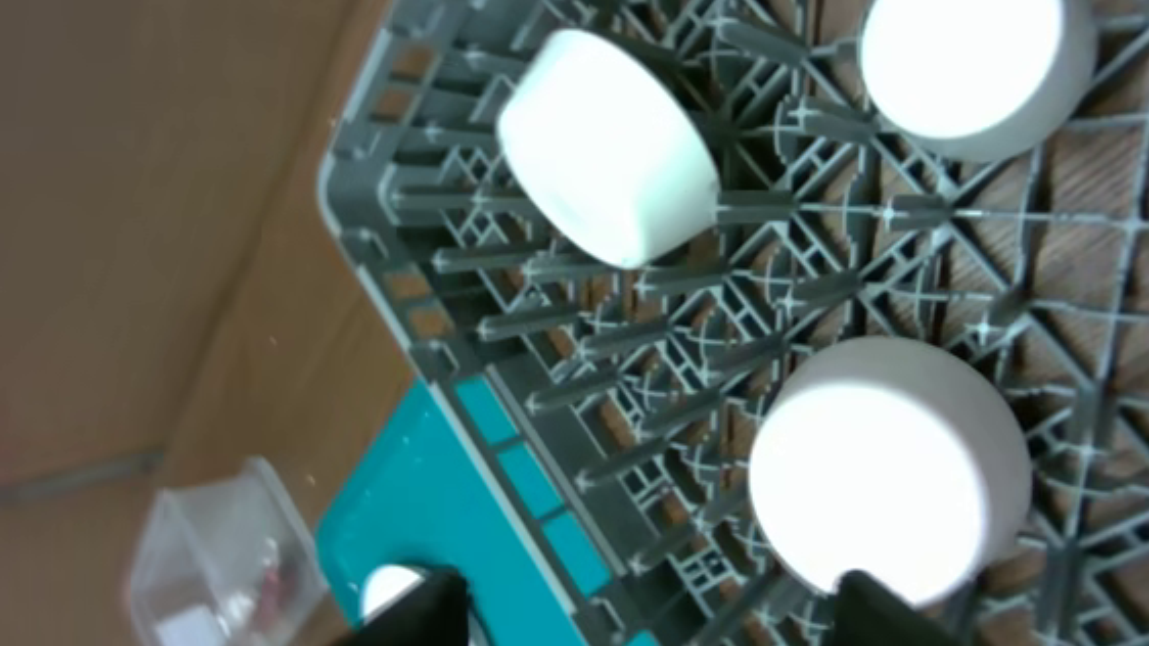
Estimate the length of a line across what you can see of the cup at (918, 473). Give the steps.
Real size ~ 11.0 cm
Edges: (754, 447), (1028, 491)
Size in pixels = sqrt((1028 - 754)**2 + (491 - 447)**2) = 278 px
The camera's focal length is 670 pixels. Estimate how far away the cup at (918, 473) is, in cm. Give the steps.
Depth = focal length * real size / size in pixels = 670 * 11.0 / 278 = 26.5 cm
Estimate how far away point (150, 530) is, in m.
0.76
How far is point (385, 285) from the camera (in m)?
0.42
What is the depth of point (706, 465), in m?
0.41
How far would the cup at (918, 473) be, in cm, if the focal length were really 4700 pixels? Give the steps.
Depth = focal length * real size / size in pixels = 4700 * 11.0 / 278 = 186.0 cm
